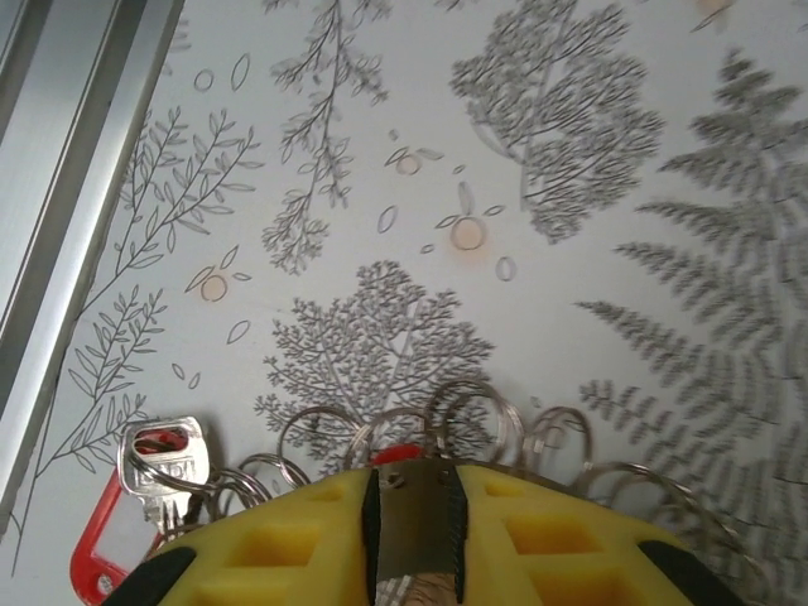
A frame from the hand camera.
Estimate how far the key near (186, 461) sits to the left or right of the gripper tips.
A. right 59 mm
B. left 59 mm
B
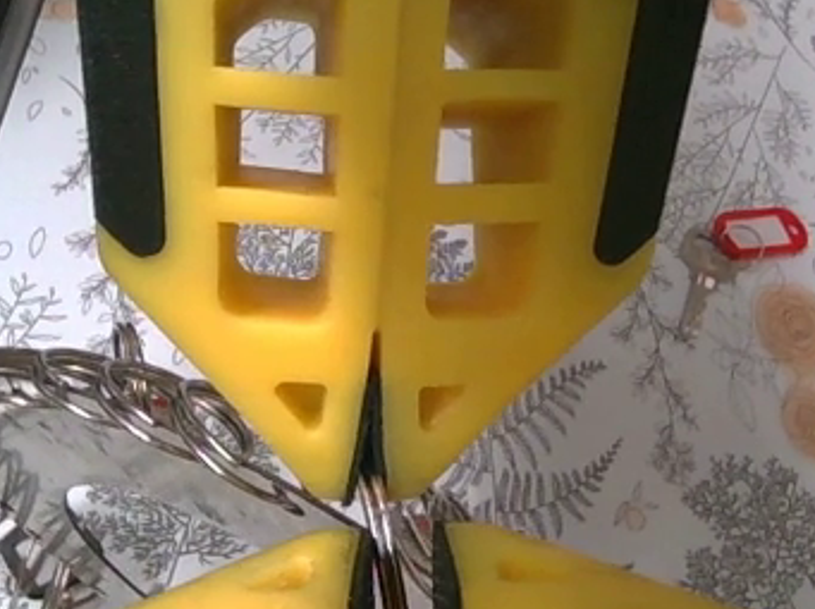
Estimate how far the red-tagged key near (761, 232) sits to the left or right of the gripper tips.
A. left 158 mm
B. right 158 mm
B
